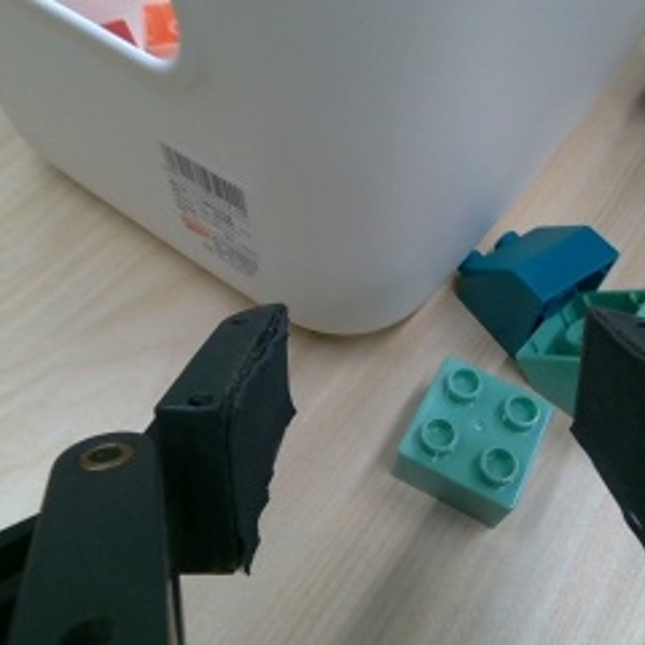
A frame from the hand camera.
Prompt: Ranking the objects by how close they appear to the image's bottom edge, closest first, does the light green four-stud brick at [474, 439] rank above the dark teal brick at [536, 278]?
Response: Yes.

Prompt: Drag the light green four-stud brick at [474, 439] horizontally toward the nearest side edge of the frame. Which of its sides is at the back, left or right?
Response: Left.

